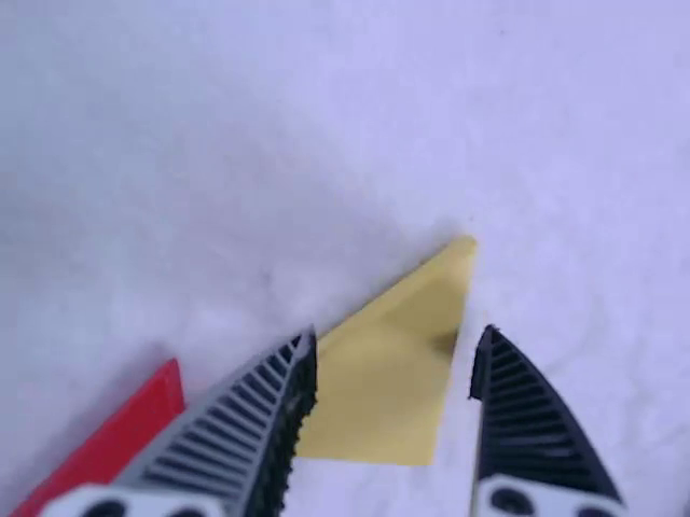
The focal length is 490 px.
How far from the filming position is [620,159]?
0.113 metres

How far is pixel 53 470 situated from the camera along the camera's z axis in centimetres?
14.7

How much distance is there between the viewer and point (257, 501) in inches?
3.10

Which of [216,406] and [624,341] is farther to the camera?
[624,341]

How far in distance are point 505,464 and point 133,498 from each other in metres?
0.060

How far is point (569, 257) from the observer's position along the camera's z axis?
0.121 meters

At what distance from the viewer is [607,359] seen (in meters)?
0.132

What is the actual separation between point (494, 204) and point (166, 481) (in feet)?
0.292

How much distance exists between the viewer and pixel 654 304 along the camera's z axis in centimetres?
12.6

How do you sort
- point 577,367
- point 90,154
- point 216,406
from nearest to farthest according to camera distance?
point 216,406, point 90,154, point 577,367

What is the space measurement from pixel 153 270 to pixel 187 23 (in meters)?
0.058

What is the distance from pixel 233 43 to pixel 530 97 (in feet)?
0.214

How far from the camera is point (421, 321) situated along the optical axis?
12.0cm

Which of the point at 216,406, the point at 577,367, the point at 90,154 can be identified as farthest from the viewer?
the point at 577,367

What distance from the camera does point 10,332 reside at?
13.0 centimetres

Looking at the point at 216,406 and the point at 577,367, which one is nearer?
the point at 216,406

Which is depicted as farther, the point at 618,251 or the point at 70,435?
the point at 70,435

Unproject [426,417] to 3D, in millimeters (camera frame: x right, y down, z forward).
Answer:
(22, 43, 132)

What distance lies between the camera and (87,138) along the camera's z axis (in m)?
0.111

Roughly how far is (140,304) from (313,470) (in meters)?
0.070

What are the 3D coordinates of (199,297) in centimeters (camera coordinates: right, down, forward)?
(-3.7, 1.0, 12.6)

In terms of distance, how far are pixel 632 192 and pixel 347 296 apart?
0.072 meters

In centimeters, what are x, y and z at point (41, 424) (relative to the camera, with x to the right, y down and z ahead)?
(-8.8, 4.8, 14.1)
